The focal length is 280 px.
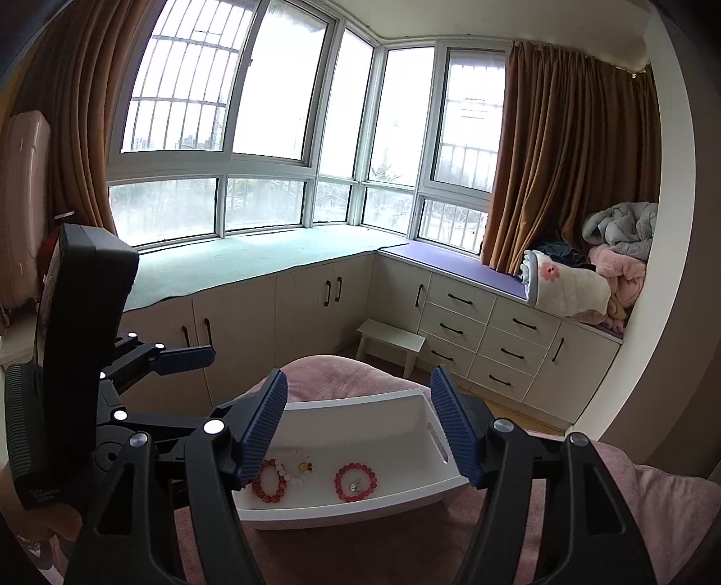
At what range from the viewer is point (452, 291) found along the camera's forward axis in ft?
4.45

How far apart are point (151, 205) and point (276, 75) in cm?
107.1

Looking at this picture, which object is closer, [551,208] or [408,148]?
[551,208]

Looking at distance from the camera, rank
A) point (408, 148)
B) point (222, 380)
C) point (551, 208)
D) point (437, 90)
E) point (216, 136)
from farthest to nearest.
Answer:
point (408, 148), point (437, 90), point (551, 208), point (216, 136), point (222, 380)

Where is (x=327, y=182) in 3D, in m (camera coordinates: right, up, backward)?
(-0.248, 0.874, -1.935)

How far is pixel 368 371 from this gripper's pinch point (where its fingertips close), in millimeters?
464

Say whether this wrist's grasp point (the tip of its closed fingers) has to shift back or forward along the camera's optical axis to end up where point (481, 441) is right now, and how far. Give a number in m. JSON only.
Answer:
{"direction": "back", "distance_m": 0.056}

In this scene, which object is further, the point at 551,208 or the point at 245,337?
the point at 551,208

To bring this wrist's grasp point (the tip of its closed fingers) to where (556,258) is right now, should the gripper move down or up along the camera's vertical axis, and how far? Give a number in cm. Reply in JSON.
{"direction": "up", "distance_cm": 23.2}

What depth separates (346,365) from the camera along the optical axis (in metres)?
0.59

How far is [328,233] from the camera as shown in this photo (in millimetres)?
1781

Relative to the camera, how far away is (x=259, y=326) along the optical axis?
1.03m

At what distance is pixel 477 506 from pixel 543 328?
1.08m

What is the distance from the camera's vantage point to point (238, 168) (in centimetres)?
130.0

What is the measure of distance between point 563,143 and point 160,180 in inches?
85.50

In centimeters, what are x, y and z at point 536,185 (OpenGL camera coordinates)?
(101.1, 65.2, -125.4)

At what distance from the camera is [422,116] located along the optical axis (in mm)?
1769

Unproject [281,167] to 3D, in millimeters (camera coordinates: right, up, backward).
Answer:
(-487, 817, -1532)

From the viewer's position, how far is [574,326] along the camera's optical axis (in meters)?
1.01

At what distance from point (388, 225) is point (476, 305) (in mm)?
1160

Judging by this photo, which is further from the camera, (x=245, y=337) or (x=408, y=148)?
(x=408, y=148)

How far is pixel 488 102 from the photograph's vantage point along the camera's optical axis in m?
1.44

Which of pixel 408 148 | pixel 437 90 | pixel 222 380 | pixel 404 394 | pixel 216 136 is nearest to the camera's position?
pixel 404 394

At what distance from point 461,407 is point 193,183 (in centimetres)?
153.9

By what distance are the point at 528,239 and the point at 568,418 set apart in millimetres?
1049

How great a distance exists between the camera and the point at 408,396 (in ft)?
1.35

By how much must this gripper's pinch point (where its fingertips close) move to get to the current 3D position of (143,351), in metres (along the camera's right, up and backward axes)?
(-0.146, 0.002, -0.012)
